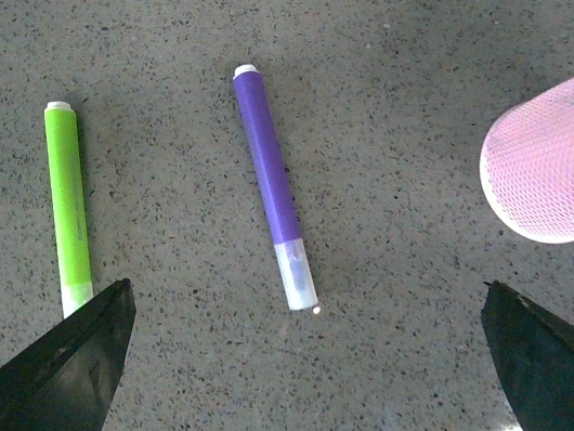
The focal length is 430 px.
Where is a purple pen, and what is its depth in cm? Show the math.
Pixel: (270, 192)
Edge pixels: (244, 66), (304, 308)
Size in the image = sqrt((304 - 244)^2 + (308 - 66)^2) = 249 px
Real size ≈ 13.2 cm
Distance = focal length * real size / size in the image = 430 * 13.2 / 249 = 22.8 cm
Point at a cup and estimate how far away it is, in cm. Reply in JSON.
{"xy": [559, 169], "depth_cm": 18.0}
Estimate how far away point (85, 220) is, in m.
0.23
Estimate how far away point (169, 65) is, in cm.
24.2
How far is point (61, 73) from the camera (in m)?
0.24
